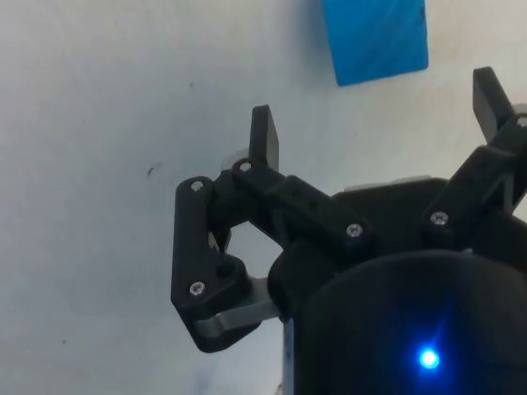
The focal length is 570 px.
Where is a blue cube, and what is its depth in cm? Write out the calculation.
Location: (373, 15)
Opposite edges: (325, 25), (425, 5)
Size in the image = sqrt((425 - 325)^2 + (25 - 5)^2) = 102 px
True size: about 4.9 cm
Depth = focal length * true size / size in the image = 570 * 4.9 / 102 = 27.4 cm
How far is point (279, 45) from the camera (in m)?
0.340
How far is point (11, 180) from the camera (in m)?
0.397
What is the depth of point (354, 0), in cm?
27.6
